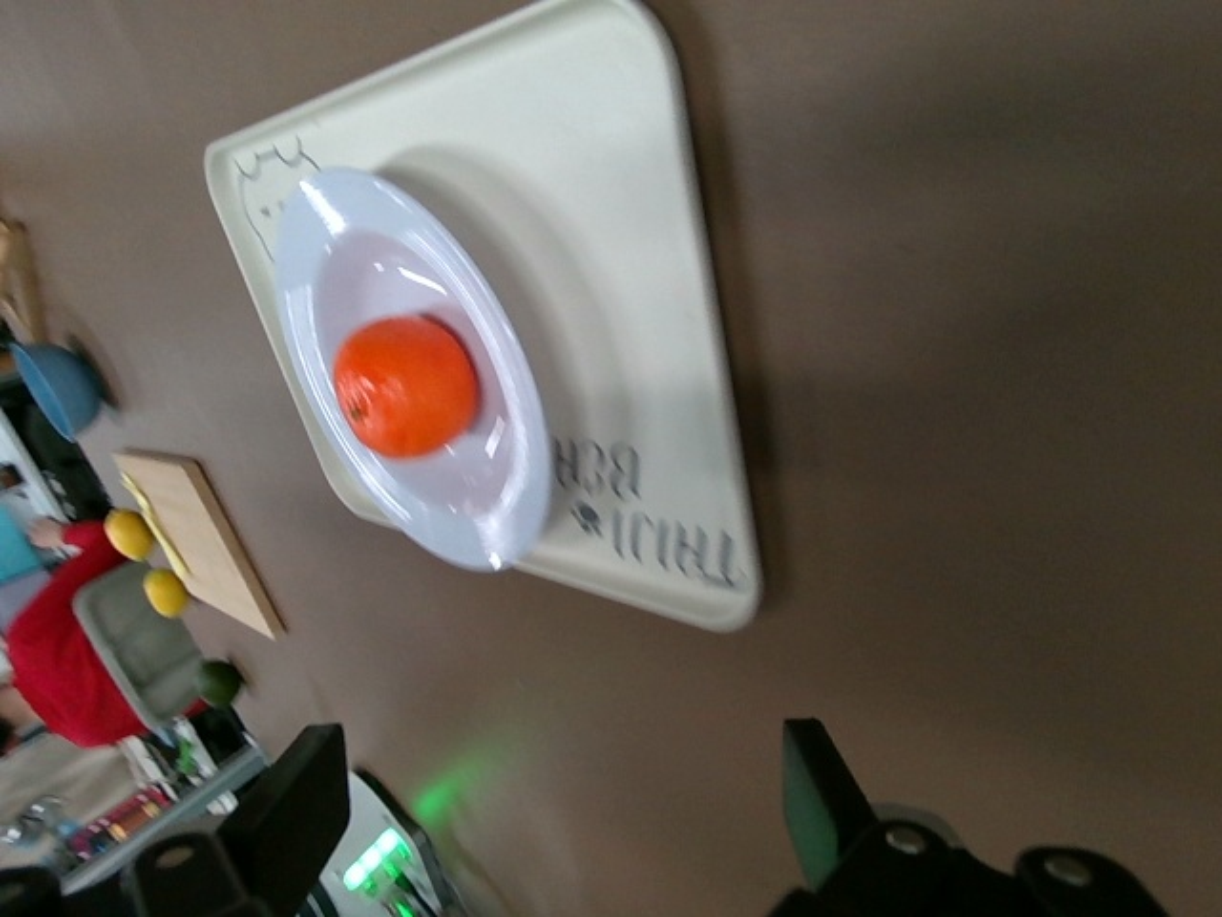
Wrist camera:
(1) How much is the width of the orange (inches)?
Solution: 2.7
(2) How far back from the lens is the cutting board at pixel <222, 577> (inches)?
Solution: 37.0
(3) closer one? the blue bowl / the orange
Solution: orange
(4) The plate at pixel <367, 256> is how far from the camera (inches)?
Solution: 15.5
